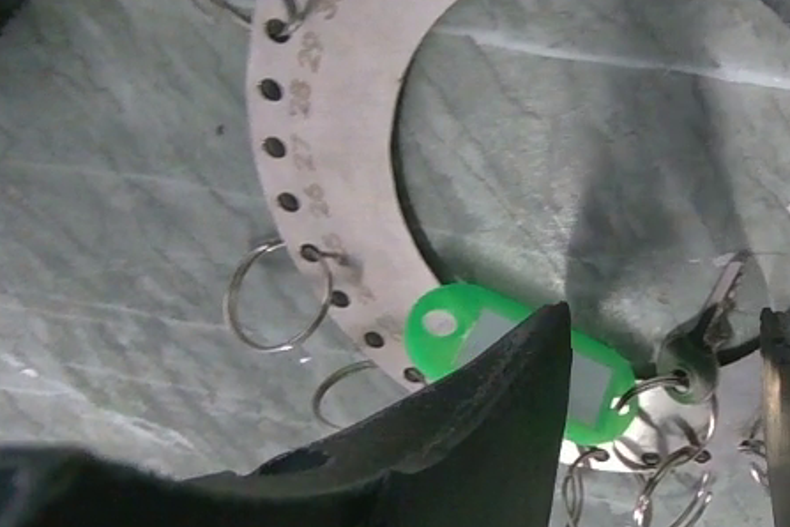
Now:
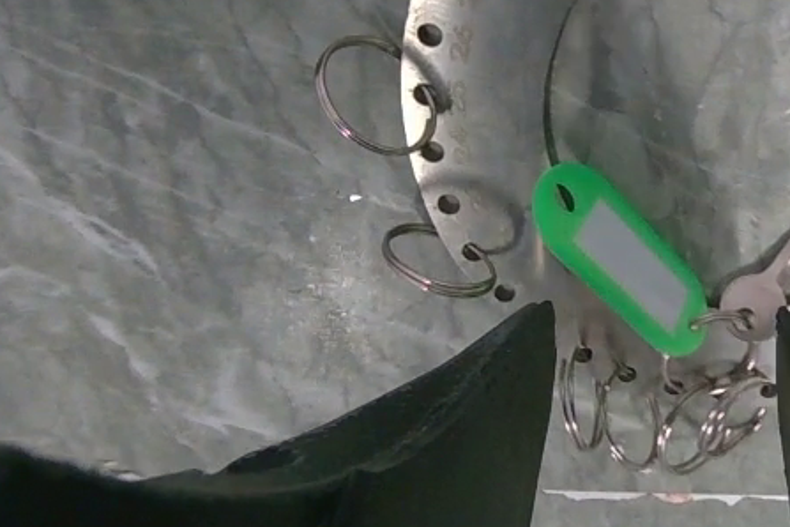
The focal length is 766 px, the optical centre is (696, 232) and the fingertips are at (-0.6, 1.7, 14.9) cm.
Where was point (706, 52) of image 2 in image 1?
[537, 153]
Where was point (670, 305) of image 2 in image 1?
[592, 389]
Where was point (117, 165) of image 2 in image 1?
[130, 375]
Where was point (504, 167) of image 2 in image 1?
[405, 298]
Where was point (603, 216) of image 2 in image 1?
[492, 324]
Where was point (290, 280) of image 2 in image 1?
[289, 436]
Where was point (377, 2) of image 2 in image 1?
[243, 197]
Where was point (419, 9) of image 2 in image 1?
[270, 184]
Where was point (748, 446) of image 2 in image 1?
[755, 507]
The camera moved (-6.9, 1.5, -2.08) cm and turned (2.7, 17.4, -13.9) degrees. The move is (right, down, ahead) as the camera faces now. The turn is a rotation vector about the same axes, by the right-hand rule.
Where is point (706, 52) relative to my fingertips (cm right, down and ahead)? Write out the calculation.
Same point in image 1: (537, 153)
Lens distortion: small
Without the rotation = (537, 153) rotated by (-2.7, -17.4, 13.9) degrees = (297, 112)
Parallax in x = 297 - 706 = -409 px
Pixels from centre = 297 - 696 = -399 px
Depth = (focal length * move right - pixels from centre * move ahead) / parallax = (766 * (-6.9) - (-399) * (-2.08)) / (-409) = (-5285.4 - 829.92) / (-409) = -6115.32 / (-409) = 15.0 cm
Right of the camera = (x - centre x) * depth / focal length = (706 - 696) * 15.0 / 766 = 0.2 cm
Down from the camera = (y - centre y) * depth / focal length = (52 - 232) * 15.0 / 766 = -3.5 cm
Offset = (right, down, depth) - fingertips = (0.2, -3.5, 15.0) - (-0.6, 1.7, 14.9) = (0.8, -5.2, 0.1) cm
Between the fingers? no
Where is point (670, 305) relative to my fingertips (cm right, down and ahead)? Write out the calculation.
Same point in image 1: (592, 389)
Lens distortion: small
Without the rotation = (592, 389) rotated by (-2.7, -17.4, 13.9) degrees = (291, 382)
Parallax in x = 291 - 670 = -379 px
Pixels from centre = 291 - 696 = -405 px
Depth = (focal length * move right - pixels from centre * move ahead) / parallax = (766 * (-6.9) - (-405) * (-2.08)) / (-379) = (-5285.4 - 842.4) / (-379) = -6127.8 / (-379) = 16.2 cm
Right of the camera = (x - centre x) * depth / focal length = (670 - 696) * 16.2 / 766 = -0.5 cm
Down from the camera = (y - centre y) * depth / focal length = (305 - 232) * 16.2 / 766 = 1.5 cm
Offset = (right, down, depth) - fingertips = (-0.5, 1.5, 16.2) - (-0.6, 1.7, 14.9) = (0.1, -0.2, 1.3) cm
Between the fingers? maybe
